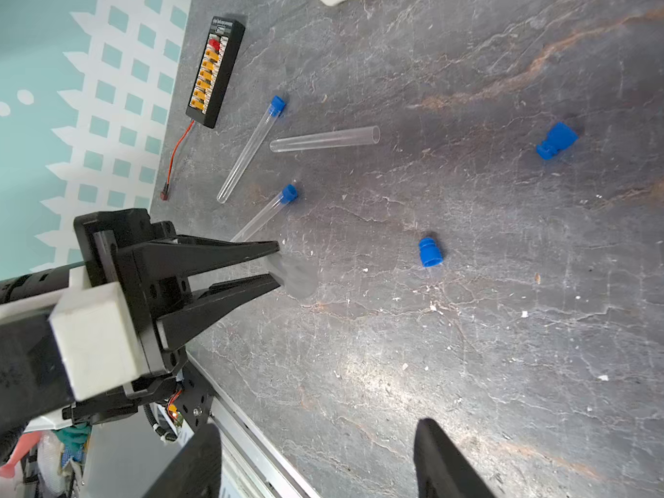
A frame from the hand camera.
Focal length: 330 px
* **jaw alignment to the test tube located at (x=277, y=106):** Left by 4.9 cm / up by 7.1 cm
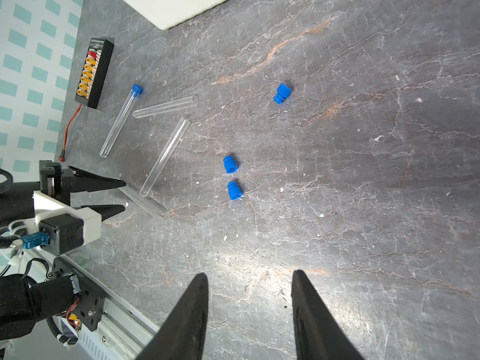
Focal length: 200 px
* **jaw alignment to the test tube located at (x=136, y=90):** Left by 21.6 cm / up by 4.9 cm
